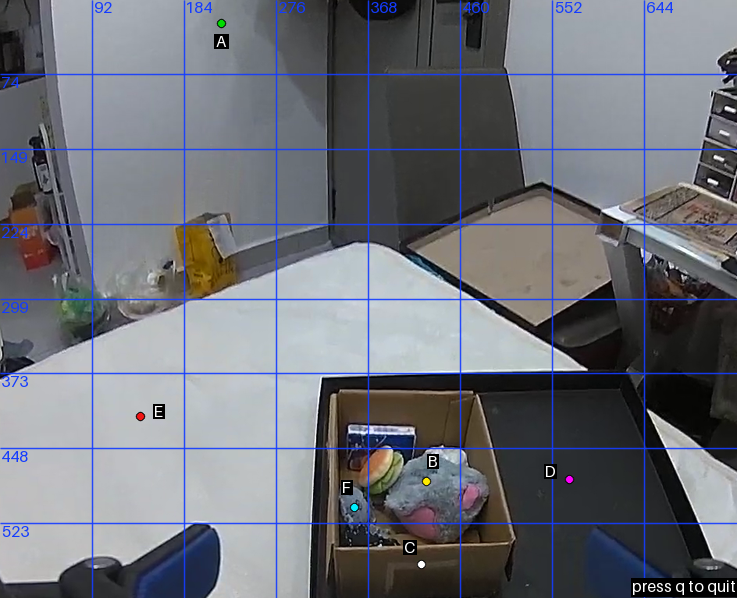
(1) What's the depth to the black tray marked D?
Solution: about 60.8 cm
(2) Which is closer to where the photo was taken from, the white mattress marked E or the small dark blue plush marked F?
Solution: the small dark blue plush
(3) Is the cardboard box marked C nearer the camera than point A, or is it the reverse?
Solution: the cardboard box marked C
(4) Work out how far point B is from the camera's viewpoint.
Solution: about 52.0 cm
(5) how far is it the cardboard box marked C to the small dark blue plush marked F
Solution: about 10.8 cm
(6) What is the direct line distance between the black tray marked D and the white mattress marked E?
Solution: about 54.3 cm
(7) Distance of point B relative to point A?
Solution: about 158.7 cm
